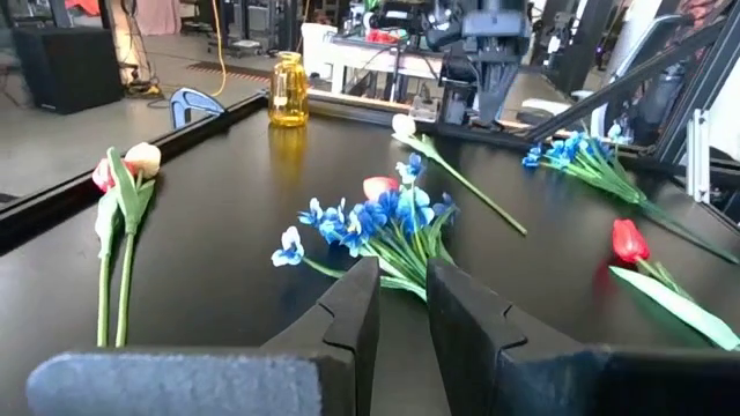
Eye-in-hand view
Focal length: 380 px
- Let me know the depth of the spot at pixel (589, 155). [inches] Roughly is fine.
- 22 inches.
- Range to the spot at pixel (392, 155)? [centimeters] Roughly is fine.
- 56 centimeters.
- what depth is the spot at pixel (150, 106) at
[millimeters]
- 3257 millimeters.
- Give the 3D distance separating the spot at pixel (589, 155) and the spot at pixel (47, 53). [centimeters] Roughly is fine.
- 357 centimeters.
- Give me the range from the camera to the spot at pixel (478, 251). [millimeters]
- 366 millimeters.
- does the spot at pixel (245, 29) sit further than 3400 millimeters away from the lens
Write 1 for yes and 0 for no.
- 1
